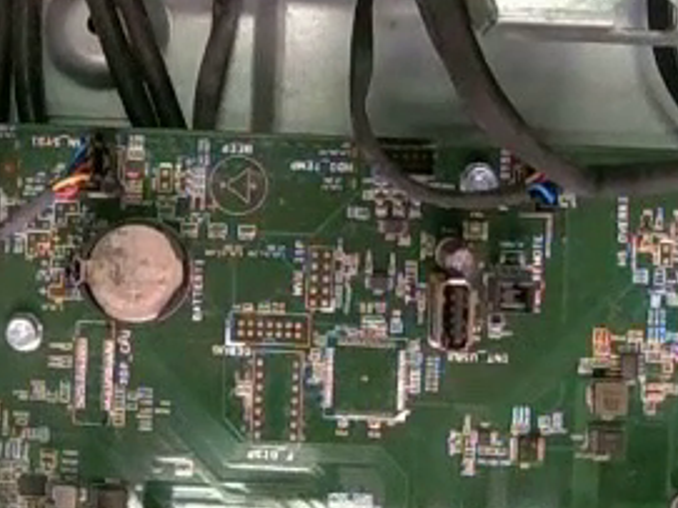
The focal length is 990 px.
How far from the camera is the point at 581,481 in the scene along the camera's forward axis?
0.212 metres

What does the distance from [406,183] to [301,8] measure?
0.049 metres

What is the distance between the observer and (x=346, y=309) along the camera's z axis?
0.689 ft

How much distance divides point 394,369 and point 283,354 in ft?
0.076

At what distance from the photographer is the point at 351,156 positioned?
0.209 m

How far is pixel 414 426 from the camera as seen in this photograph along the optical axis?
21.1cm

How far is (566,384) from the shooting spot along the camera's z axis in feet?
0.694

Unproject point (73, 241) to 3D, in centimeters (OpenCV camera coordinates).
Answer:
(-5.6, -0.3, 20.8)

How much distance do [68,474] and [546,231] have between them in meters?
0.113

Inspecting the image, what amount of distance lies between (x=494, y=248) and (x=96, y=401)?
9.0 cm

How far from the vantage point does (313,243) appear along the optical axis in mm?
209

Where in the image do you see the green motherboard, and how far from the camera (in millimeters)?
(256, 188), 208 millimeters

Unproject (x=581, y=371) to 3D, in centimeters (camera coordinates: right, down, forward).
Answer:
(5.1, 2.4, 21.2)

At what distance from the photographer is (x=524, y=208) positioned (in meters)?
0.210

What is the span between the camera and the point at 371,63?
214mm
